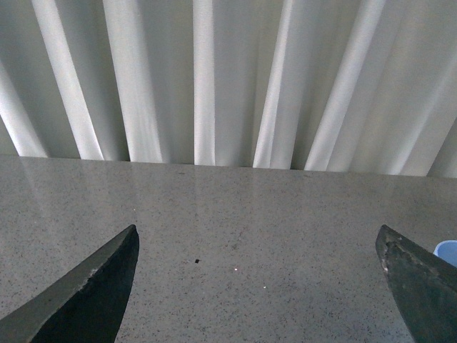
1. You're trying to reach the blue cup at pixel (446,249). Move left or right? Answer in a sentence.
To line up with the blue cup at pixel (446,249), the gripper must shift right.
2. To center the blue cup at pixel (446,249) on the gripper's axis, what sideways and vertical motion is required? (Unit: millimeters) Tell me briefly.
You'd move 241 mm right and 165 mm down.
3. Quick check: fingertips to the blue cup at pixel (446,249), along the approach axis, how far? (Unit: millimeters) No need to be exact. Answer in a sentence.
Moving straight along its axis, the tool tip reaches the level of the blue cup at pixel (446,249) after 159 mm.
